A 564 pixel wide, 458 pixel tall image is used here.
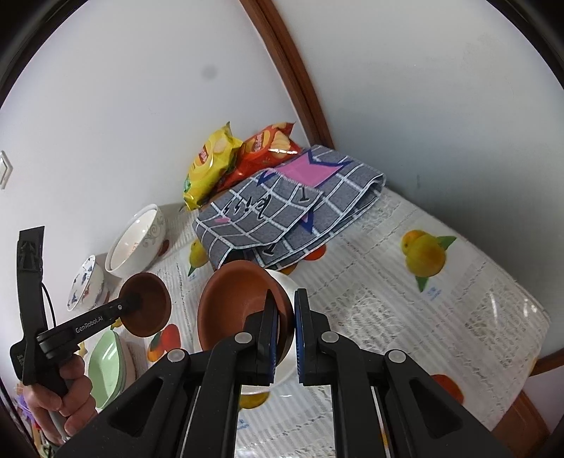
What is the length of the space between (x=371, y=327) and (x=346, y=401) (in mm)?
166

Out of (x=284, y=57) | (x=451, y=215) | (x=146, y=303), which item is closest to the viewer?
(x=146, y=303)

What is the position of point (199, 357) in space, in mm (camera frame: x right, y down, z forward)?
(-33, 44, 69)

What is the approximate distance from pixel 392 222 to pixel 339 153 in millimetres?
145

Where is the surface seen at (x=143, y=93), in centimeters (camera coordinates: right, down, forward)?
(-32.8, -33.9, 33.1)

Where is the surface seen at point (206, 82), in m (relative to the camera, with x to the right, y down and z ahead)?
(-0.189, -0.376, 0.390)

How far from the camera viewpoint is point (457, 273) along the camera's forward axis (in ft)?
0.596

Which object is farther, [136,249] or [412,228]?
[136,249]

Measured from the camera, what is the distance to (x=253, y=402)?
7.07 inches

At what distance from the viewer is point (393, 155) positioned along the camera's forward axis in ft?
1.304

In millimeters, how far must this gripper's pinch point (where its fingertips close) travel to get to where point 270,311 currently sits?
34

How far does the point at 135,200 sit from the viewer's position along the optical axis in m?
0.459

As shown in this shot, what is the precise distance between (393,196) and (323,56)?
34.6 centimetres

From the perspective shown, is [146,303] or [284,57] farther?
[284,57]

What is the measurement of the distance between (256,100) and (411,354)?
592mm

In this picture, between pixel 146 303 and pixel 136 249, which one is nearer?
pixel 146 303

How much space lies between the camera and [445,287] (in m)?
0.180

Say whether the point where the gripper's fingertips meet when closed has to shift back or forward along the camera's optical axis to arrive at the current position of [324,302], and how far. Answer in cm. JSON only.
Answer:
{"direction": "forward", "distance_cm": 10.0}

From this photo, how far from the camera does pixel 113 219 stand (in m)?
0.448

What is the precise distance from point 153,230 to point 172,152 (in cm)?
21.2

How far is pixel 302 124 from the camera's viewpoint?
1.816ft

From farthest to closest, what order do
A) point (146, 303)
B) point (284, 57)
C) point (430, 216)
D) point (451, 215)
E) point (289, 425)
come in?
point (284, 57), point (451, 215), point (430, 216), point (146, 303), point (289, 425)

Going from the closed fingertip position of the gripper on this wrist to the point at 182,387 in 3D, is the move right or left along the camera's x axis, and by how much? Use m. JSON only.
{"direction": "left", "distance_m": 0.035}

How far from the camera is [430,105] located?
23.5 cm

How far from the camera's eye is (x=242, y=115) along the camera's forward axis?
1.569 ft

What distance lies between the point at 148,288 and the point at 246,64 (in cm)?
53.1

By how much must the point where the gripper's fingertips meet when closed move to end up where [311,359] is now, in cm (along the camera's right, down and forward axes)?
(0.8, 0.7, -5.9)
